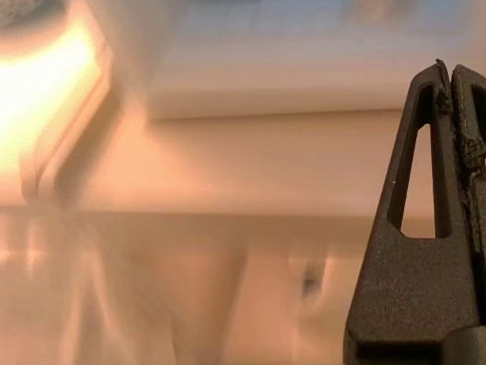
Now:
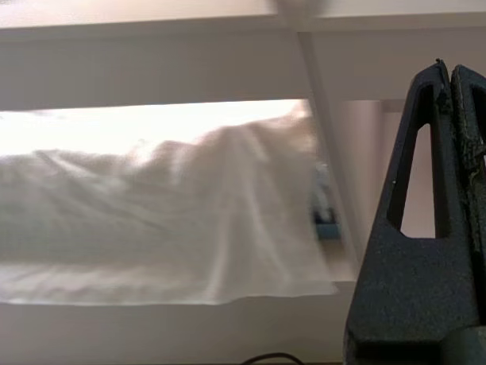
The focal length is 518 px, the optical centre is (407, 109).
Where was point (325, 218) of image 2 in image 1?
hidden
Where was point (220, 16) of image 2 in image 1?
out of view
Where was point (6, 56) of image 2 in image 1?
out of view
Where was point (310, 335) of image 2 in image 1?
out of view
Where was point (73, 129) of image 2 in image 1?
out of view
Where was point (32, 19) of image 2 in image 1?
out of view
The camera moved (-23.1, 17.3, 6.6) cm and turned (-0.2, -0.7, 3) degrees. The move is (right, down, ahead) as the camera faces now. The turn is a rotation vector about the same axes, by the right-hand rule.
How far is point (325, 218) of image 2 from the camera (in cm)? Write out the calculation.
In image 1: hidden, so can't triangulate
Estimated depth: about 80.2 cm
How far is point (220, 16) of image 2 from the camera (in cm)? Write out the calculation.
In image 1: out of view, so can't triangulate
Estimated depth: about 41.0 cm
